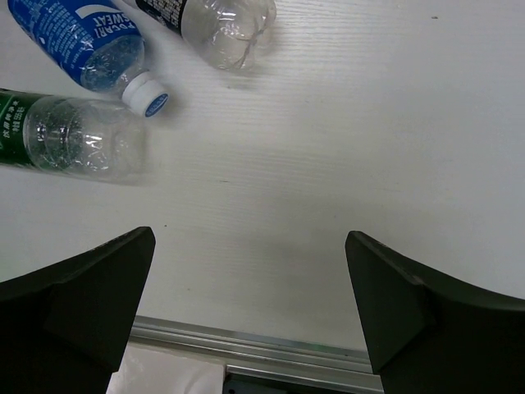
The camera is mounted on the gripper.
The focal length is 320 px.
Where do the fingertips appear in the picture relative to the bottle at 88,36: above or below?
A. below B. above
A.
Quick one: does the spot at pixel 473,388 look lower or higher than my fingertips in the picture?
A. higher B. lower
B.
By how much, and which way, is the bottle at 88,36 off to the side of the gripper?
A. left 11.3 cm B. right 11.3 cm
A.
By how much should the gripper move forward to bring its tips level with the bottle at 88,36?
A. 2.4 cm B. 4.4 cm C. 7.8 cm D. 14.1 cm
D.
